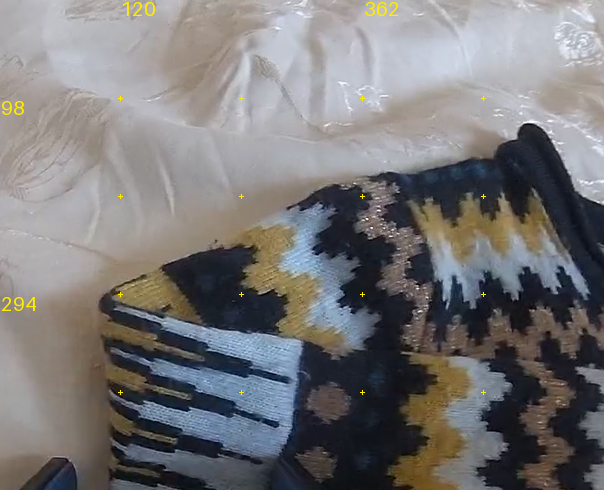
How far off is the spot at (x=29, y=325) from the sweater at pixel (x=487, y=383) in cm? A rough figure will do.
Around 14 centimetres.
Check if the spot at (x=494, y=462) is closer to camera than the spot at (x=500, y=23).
Yes.
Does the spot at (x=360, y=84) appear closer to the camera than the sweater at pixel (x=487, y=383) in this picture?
No.
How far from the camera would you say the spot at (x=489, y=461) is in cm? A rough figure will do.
Around 15 centimetres.
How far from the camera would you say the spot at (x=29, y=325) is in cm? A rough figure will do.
Around 15 centimetres.
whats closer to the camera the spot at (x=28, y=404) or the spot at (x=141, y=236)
The spot at (x=28, y=404).
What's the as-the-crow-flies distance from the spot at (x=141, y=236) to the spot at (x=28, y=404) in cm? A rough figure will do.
Around 7 centimetres.
